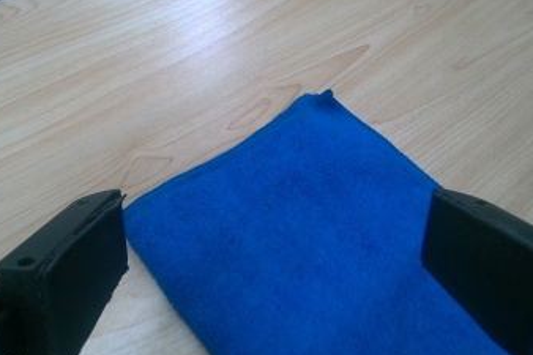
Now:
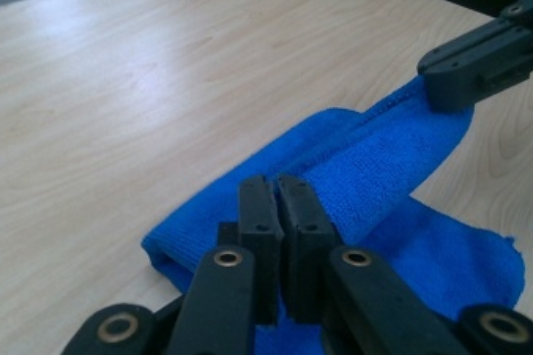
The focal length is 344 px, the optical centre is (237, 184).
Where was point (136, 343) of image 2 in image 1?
on the gripper
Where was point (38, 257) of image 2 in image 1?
out of view
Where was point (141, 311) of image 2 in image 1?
on the gripper
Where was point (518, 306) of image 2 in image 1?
out of view
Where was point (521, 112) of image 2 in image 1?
out of view
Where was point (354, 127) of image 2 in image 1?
moved
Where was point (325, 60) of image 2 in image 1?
[530, 99]
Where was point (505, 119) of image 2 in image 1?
out of view
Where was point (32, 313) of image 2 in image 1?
out of view
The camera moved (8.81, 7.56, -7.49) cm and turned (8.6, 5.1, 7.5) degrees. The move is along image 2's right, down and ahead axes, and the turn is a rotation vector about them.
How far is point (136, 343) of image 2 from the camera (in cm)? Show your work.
Same point in image 1: it moves with the camera, so can't triangulate
Depth by eye ≈ 5.7 cm
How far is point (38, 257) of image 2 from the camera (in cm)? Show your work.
Same point in image 1: out of view, so can't triangulate
Depth by eye ≈ 18.5 cm
